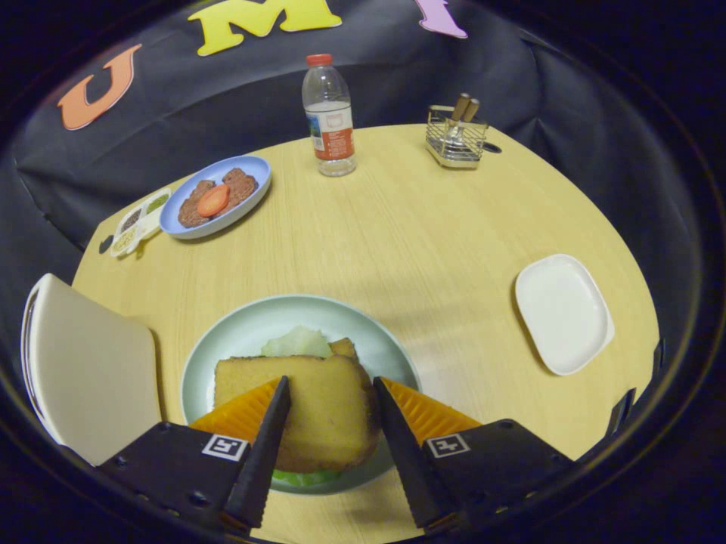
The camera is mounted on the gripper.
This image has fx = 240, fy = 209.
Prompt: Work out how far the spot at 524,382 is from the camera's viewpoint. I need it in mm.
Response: 164

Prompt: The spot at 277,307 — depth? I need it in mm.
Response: 207

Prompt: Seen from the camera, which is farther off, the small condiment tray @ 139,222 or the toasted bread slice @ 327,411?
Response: small condiment tray

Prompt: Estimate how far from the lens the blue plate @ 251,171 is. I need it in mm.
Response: 369

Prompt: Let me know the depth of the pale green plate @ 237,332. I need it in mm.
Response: 196

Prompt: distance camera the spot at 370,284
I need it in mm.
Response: 239

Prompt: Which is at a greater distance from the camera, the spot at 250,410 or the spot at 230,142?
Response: spot at 230,142

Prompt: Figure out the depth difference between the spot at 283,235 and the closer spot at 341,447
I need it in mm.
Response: 193

